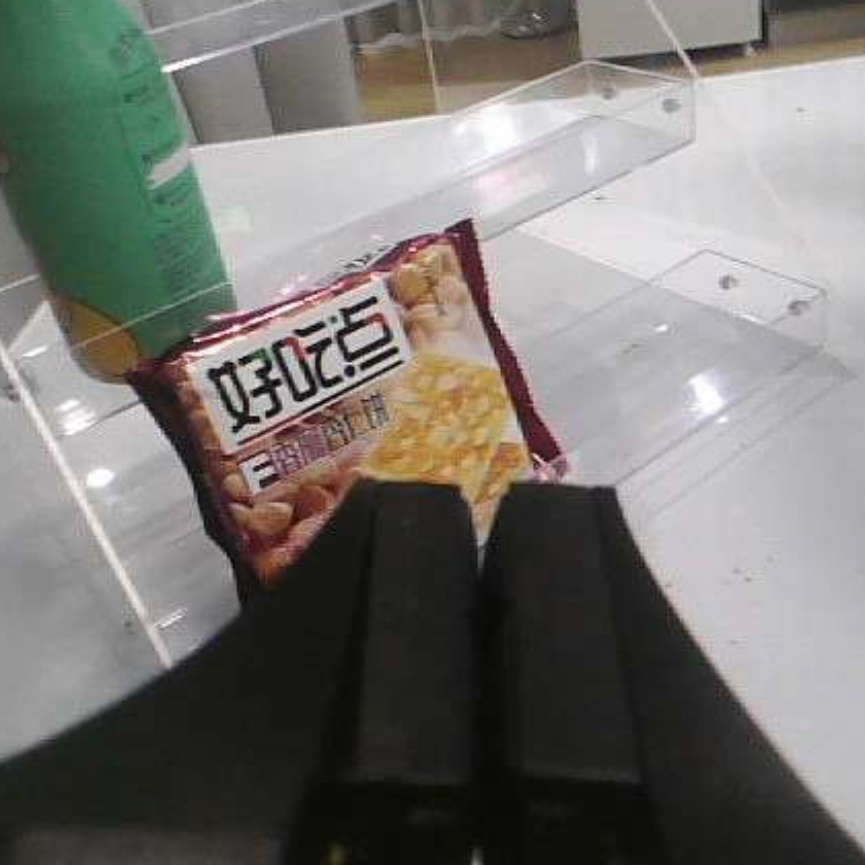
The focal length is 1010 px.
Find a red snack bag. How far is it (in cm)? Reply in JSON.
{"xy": [382, 371], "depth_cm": 37.5}
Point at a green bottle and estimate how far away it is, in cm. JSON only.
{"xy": [68, 97], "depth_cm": 32.8}
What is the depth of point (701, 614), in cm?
37.4
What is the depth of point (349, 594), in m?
0.091
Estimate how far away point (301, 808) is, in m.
0.063
